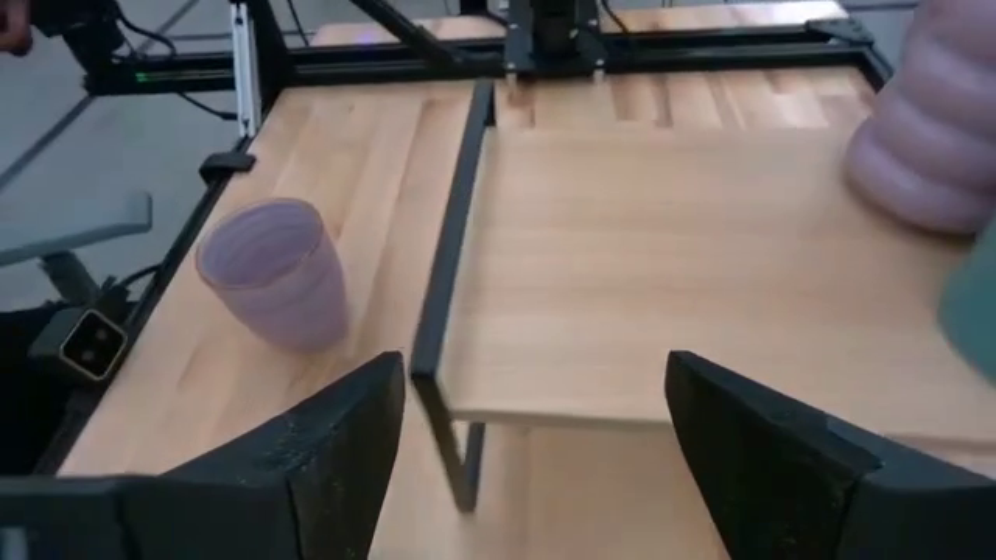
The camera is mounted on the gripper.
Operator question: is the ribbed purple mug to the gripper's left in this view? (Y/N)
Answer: Y.
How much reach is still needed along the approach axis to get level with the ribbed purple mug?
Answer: 11.0 inches.
